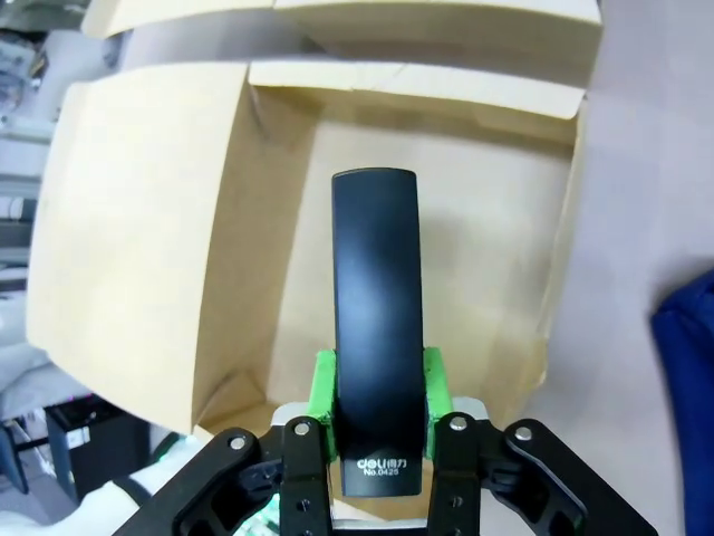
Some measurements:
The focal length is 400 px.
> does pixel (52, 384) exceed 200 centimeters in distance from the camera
No
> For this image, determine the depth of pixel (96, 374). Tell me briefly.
It's about 25.9 centimeters away.
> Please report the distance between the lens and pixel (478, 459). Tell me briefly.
Pixel (478, 459) sits about 9.2 centimeters away.
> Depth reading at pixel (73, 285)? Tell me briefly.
I'd say 26.0 centimeters.
